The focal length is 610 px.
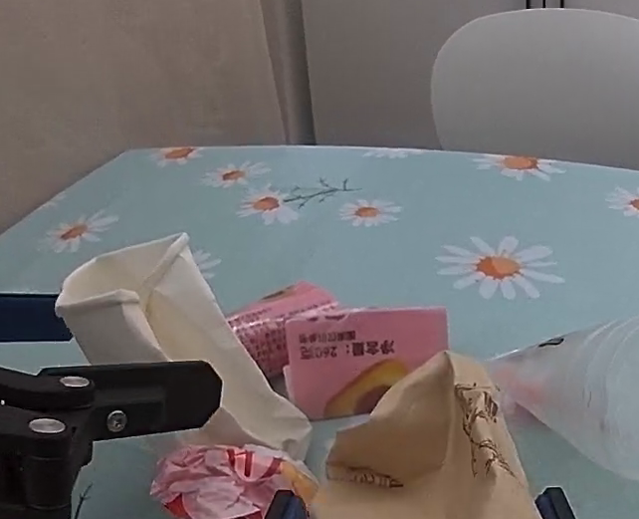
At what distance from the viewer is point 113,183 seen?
0.515m

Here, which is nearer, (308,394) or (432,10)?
(308,394)

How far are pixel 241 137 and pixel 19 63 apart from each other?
37.3cm

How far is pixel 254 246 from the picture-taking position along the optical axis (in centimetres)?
37.0

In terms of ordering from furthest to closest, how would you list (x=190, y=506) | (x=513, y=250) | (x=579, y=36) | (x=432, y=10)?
(x=432, y=10), (x=579, y=36), (x=513, y=250), (x=190, y=506)

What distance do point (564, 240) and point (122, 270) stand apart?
244 mm

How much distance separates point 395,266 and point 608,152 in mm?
551

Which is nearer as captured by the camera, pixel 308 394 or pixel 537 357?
pixel 537 357

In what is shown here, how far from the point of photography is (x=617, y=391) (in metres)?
0.163

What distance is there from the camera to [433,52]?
115.7 centimetres

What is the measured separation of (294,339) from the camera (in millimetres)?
226

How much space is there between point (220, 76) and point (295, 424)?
62.9cm

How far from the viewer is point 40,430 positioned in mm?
108

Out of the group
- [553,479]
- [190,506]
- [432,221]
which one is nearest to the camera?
[190,506]

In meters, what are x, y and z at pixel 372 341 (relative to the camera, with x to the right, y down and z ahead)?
(0.020, 0.030, 0.224)

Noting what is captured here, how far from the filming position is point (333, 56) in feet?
4.084

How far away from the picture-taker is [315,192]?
0.429m

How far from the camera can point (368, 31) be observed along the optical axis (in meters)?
1.190

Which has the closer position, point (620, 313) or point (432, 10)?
point (620, 313)

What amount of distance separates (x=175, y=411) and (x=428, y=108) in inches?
45.18

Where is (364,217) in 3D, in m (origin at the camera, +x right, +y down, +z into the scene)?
(0.028, -0.026, 0.382)

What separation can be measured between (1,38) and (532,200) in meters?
0.440

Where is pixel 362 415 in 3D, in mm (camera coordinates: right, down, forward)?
(16, 60, 230)
